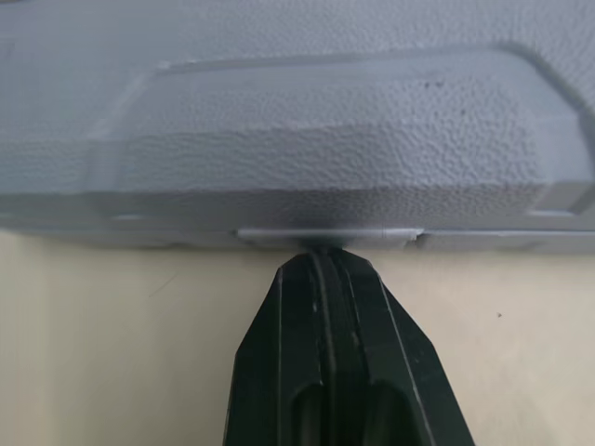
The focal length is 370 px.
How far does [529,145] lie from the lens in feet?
0.18

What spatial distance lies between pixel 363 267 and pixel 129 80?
5.9cm

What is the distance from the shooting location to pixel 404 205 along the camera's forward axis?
0.07m

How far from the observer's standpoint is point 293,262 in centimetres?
7.7

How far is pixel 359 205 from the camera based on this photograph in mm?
66

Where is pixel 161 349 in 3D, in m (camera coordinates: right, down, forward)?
(-0.041, 0.038, 0.111)

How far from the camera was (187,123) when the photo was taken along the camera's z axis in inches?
2.59

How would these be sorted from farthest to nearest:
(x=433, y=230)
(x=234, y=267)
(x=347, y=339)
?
(x=234, y=267)
(x=433, y=230)
(x=347, y=339)

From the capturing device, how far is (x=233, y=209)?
67 mm

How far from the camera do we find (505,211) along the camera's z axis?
0.06 metres

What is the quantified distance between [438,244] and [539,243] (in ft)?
0.07

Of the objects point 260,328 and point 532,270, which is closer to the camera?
point 260,328

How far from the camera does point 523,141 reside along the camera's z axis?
0.185 ft

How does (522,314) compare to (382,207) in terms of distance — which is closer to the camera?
(382,207)

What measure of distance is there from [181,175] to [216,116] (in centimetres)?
1.2

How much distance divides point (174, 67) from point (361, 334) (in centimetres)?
6.0

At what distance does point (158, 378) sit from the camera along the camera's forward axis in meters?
0.11

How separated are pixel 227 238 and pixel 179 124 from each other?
0.098 ft

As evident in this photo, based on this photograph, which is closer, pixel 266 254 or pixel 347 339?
pixel 347 339

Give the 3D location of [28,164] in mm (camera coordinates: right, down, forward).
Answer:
(-51, -12, 69)

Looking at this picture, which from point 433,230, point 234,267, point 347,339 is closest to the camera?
point 347,339

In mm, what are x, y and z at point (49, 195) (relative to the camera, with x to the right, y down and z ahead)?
(-47, -6, 69)
